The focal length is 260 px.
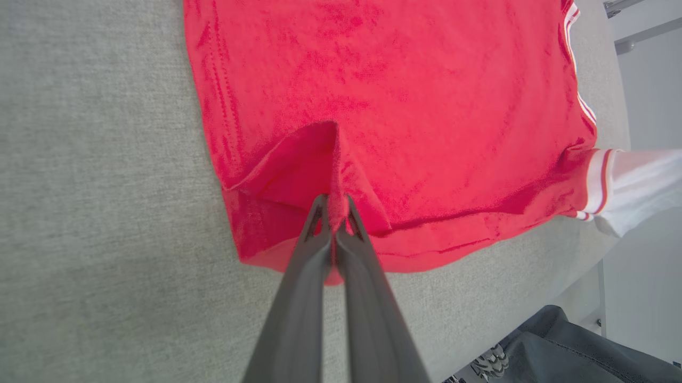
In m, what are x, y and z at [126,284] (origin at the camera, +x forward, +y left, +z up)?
(0.115, 0.098, -0.045)

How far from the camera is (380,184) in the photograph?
170 millimetres

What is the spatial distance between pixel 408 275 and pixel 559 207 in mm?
175

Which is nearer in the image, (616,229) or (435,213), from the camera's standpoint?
(435,213)

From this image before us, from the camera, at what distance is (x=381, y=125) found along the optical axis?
6.77 inches

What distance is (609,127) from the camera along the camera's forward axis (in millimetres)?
327

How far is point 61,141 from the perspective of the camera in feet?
0.35

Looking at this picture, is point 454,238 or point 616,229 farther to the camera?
point 616,229

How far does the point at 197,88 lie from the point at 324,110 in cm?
6.7

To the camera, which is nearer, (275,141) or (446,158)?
(275,141)

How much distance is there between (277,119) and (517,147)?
0.22 metres

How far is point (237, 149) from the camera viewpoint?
0.13 meters

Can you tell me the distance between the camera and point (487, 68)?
0.22 metres

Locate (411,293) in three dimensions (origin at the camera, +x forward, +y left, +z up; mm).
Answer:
(185, -51, -77)

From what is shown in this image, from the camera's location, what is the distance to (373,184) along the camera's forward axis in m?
0.17

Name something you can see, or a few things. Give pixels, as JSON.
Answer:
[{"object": "shoe", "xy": [493, 361]}]

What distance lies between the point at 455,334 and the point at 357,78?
21.1cm

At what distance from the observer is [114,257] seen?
11.3 cm
